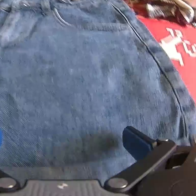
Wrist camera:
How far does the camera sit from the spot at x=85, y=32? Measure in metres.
Looks like 0.243 metres.
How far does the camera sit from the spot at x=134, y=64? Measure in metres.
Looks like 0.213 metres.
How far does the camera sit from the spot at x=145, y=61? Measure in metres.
Looks like 0.217 metres.
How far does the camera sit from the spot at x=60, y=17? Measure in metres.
Looks like 0.255 metres.
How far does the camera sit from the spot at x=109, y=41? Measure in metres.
Looks like 0.235 metres.
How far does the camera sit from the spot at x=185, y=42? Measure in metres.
Looks like 0.269 metres.
